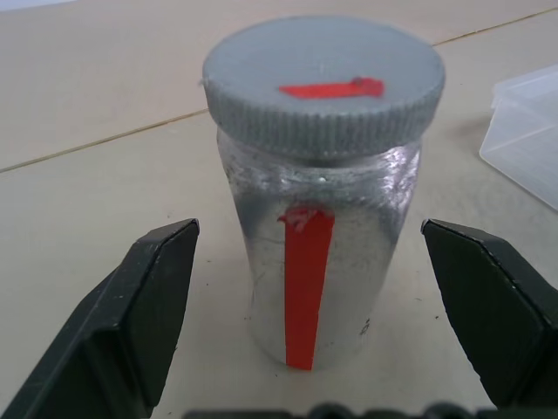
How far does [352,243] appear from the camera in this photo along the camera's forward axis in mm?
76

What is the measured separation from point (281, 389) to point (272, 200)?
0.08 m

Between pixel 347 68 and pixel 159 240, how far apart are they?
0.05 meters

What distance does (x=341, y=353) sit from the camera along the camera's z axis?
116mm

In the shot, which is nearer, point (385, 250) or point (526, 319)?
point (526, 319)

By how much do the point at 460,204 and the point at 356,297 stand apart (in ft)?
0.39

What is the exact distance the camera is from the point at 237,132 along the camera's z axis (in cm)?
6.3

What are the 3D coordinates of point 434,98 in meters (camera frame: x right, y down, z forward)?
(0.032, -0.023, 0.069)

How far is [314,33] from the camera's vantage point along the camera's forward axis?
74 millimetres

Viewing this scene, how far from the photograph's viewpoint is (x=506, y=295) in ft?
0.22

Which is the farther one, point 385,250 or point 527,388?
point 385,250

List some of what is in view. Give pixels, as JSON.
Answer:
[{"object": "small clear jar", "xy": [317, 263]}]

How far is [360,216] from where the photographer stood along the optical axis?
0.07 m

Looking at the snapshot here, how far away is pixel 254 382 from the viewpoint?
0.12 m

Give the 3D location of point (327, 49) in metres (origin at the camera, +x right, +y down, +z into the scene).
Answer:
(0.010, -0.033, 0.070)

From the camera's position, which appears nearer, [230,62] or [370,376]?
[230,62]

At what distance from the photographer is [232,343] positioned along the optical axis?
12.3 cm
